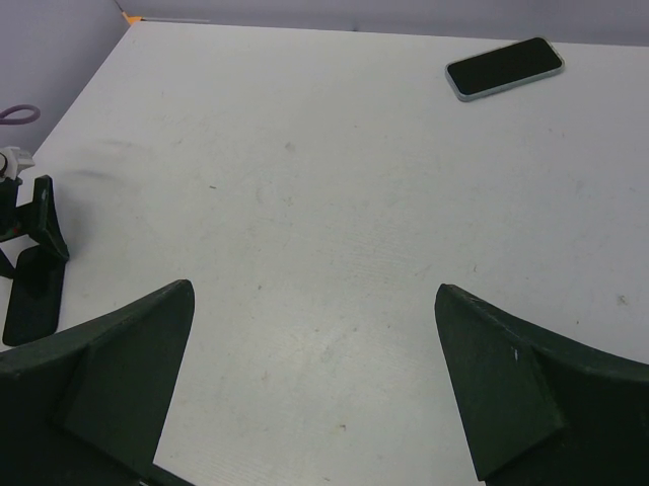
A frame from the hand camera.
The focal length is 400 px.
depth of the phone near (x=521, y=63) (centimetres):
57
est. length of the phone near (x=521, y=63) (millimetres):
153
